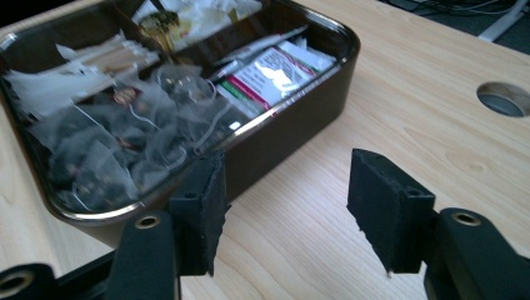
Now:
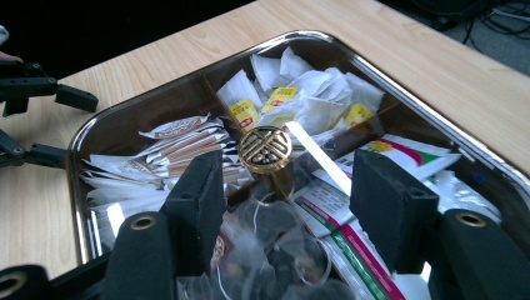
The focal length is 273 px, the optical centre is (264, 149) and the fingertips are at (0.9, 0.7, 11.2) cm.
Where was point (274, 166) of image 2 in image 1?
[164, 27]
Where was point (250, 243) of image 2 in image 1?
[156, 90]
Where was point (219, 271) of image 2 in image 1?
[131, 107]
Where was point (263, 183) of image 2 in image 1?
[168, 60]
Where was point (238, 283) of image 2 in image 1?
[146, 113]
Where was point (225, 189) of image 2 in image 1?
[136, 68]
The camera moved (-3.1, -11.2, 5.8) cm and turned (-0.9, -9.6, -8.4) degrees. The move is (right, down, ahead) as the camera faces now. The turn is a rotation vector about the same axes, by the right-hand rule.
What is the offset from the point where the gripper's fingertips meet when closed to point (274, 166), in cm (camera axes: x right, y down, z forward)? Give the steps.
Match in image 1: (164, 27)
Lens distortion: small
With the camera's turn undone = (164, 27) rotated by (0.9, 9.6, 8.4) degrees = (231, 17)
Shift in y = 17 − 166 = -149 px
Pixels from centre = 17 − 149 = -132 px
Depth = (focal length × move down − pixels from centre × move ahead) / shift = (273 × (-11.2) − (-132) × 5.8) / (-149) = (-3057.6 − (-765.6)) / (-149) = -2292 / (-149) = 15.4 cm
Right of the camera = (x − centre x) × depth / focal length = (274 − 264) × 15.4 / 273 = 0.6 cm
Down from the camera = (y − centre y) × depth / focal length = (166 − 149) × 15.4 / 273 = 1.0 cm
From the fingertips = (right, down, depth) − fingertips = (0.6, 1.0, 15.4) − (0.9, 0.7, 11.2) = (-0.3, 0.3, 4.2) cm
Would the fingertips close on that exact spot? no
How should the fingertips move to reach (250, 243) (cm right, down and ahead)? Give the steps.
Match in image 1: (156, 90)
Lens distortion: small
With the camera's turn undone = (156, 90) rotated by (0.9, 9.6, 8.4) degrees = (215, 77)
Shift in y = 77 − 243 = -166 px
Pixels from centre = 77 − 149 = -72 px
Depth = (focal length × move down − pixels from centre × move ahead) / shift = (273 × (-11.2) − (-72) × 5.8) / (-166) = (-3057.6 − (-417.6)) / (-166) = -2640 / (-166) = 15.9 cm
Right of the camera = (x − centre x) × depth / focal length = (250 − 264) × 15.9 / 273 = -0.8 cm
Down from the camera = (y − centre y) × depth / focal length = (243 − 149) × 15.9 / 273 = 5.5 cm
From the fingertips = (right, down, depth) − fingertips = (-0.8, 5.5, 15.9) − (0.9, 0.7, 11.2) = (-1.7, 4.8, 4.7) cm
Would the fingertips close on that exact spot? no
